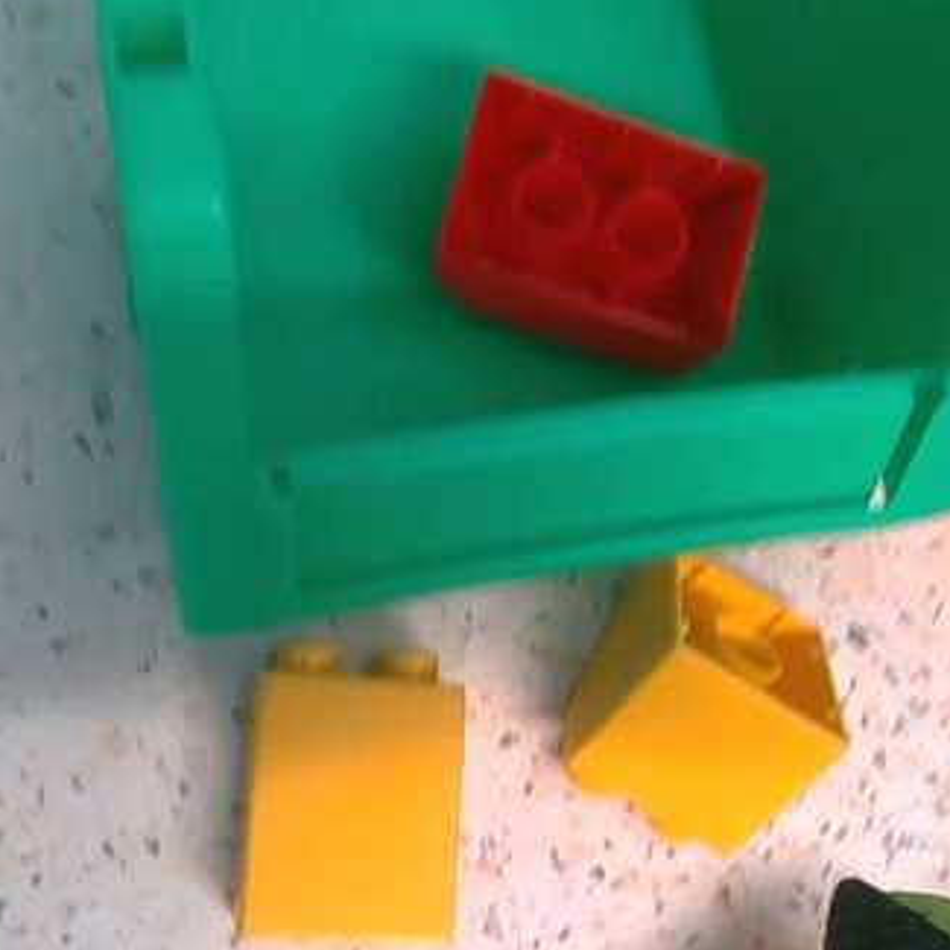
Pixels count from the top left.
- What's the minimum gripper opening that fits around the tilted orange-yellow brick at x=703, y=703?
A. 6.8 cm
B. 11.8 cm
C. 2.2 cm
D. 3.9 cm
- D
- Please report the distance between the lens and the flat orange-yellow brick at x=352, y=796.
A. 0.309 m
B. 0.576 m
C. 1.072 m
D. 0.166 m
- D
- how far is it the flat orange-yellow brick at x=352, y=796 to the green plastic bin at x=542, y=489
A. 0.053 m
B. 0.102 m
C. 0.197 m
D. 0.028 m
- A
